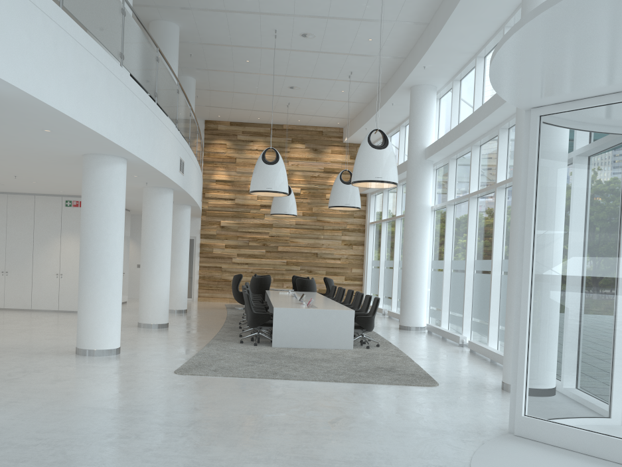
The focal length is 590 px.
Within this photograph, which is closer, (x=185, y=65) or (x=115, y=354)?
(x=115, y=354)

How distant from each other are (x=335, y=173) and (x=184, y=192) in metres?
9.45

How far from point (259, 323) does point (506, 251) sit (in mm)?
4688

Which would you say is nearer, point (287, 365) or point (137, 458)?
point (137, 458)

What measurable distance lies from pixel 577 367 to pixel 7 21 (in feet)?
19.7

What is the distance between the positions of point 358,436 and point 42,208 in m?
12.9

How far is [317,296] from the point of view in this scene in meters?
15.0

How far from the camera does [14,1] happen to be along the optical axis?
558 centimetres

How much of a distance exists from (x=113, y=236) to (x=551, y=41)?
7.00 meters

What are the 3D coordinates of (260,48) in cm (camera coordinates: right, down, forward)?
(-122, -444, 1453)

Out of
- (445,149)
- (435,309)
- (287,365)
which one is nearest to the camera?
(287,365)

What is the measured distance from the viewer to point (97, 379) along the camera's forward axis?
7.24 meters

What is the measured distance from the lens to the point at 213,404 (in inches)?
245

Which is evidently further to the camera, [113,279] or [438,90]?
[438,90]

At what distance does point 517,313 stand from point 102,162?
6.47 metres

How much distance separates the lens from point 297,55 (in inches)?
588

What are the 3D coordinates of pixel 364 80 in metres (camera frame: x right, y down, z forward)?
(1.48, -4.21, 16.63)

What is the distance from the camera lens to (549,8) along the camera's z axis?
3.60 meters

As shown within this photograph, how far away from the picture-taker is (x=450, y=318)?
547 inches

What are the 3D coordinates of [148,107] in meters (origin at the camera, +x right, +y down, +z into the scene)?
(-2.65, -2.04, 9.76)

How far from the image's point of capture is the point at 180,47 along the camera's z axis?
14.7 metres

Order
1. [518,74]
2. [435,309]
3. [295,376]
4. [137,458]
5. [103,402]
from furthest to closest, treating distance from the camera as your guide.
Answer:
1. [435,309]
2. [295,376]
3. [103,402]
4. [518,74]
5. [137,458]

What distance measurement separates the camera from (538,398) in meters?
5.43
